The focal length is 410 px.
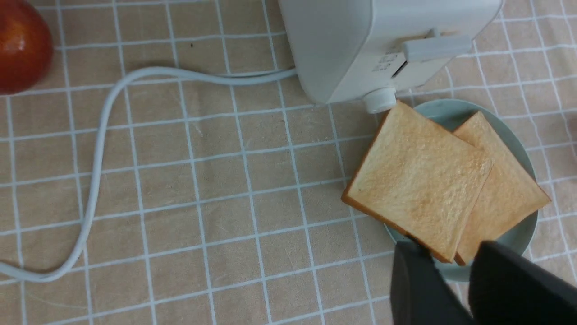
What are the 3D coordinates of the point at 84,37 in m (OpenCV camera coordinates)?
(-0.188, -0.118, 0.370)

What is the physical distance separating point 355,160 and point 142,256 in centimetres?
22.3

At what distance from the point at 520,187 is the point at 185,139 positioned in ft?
1.051

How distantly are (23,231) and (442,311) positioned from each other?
34.4 cm

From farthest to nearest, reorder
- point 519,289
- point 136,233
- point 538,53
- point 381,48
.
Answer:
point 538,53
point 136,233
point 381,48
point 519,289

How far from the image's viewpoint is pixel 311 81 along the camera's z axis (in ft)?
1.221

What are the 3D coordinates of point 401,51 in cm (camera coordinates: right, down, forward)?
(8.1, -8.6, 30.3)

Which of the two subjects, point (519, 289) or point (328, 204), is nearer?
point (519, 289)

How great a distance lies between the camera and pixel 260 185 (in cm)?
38.9

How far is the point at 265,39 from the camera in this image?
41.6 centimetres

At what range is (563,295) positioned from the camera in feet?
0.278

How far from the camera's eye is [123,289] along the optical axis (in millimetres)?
335

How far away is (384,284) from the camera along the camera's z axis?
400mm

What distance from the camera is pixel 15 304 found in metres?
0.310

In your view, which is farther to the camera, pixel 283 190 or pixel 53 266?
pixel 283 190

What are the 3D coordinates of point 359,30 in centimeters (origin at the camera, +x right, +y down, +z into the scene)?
(4.6, -9.2, 27.4)

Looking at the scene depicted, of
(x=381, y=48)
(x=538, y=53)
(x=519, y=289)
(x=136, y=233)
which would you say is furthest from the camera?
(x=538, y=53)

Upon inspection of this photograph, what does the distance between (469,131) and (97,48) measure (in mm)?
359

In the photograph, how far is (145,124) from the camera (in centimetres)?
37.0

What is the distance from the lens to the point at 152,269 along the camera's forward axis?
0.345 metres

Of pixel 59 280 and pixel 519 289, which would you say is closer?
pixel 519 289

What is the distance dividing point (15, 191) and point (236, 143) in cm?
18.5

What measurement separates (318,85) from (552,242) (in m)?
0.311
